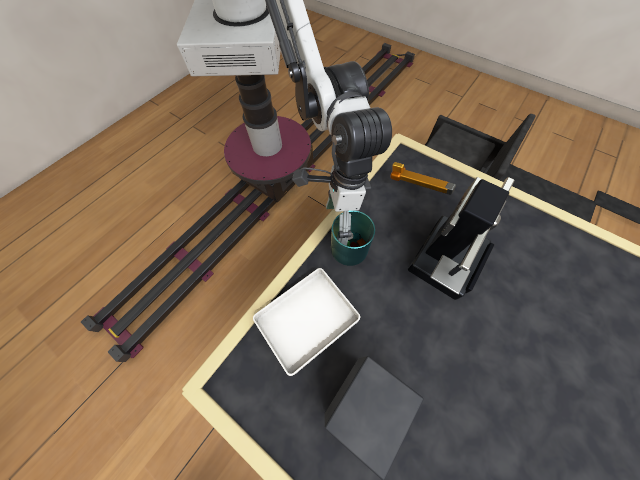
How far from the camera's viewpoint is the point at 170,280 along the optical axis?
132.3 centimetres

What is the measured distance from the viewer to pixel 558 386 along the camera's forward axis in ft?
1.622

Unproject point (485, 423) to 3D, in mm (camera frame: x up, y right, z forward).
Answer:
(-334, 301, 471)

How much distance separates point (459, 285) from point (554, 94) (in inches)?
93.34

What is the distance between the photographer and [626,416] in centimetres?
47.2

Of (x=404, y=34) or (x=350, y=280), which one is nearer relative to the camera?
(x=350, y=280)

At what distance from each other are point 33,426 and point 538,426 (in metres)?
1.763

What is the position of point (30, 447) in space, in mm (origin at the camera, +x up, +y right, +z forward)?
(-843, -1176, 1050)

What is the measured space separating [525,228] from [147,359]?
1.525m

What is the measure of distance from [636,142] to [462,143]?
147.2 centimetres

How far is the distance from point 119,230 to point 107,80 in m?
1.064

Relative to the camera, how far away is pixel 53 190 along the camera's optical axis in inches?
63.84

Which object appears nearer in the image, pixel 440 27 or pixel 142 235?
pixel 142 235

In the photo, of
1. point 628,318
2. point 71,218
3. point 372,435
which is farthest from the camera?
point 71,218

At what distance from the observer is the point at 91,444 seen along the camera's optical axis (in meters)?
1.051

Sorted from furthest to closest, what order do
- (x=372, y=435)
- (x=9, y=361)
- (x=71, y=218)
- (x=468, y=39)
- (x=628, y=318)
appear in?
1. (x=468, y=39)
2. (x=71, y=218)
3. (x=9, y=361)
4. (x=628, y=318)
5. (x=372, y=435)

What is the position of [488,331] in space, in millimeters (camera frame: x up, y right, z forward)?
(-191, 352, 540)

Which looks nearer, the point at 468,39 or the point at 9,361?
the point at 9,361

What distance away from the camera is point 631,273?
0.589 metres

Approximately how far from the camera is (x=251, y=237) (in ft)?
4.770

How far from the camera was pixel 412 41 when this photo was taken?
7.250 feet

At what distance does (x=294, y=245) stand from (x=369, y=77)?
5.007ft

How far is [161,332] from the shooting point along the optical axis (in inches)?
48.74
